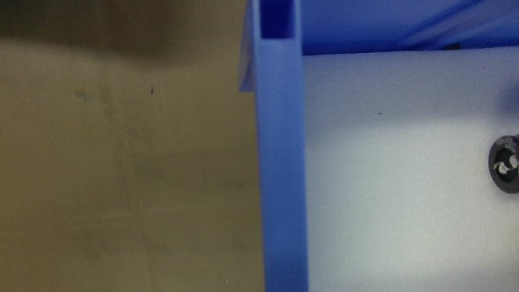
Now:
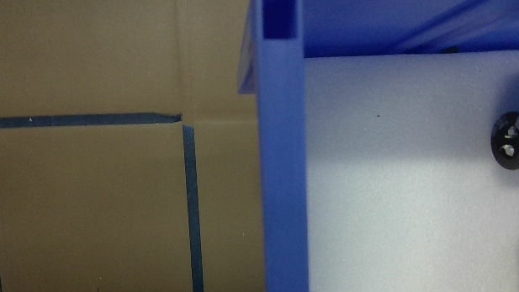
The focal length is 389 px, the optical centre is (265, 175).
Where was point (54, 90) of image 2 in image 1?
out of view
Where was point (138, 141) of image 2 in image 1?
out of view
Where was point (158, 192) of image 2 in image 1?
out of view
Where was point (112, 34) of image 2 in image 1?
out of view
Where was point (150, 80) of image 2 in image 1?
out of view
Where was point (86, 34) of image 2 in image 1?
out of view
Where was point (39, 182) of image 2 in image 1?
out of view
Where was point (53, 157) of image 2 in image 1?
out of view
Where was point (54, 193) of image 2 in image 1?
out of view
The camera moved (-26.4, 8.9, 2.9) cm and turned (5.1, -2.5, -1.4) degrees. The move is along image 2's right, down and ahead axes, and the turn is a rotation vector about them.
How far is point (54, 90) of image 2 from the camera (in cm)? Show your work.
Match in image 1: out of view, so can't triangulate
Depth ≈ 35.0 cm
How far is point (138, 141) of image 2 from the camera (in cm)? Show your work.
Match in image 1: out of view, so can't triangulate
Depth ≈ 35.3 cm
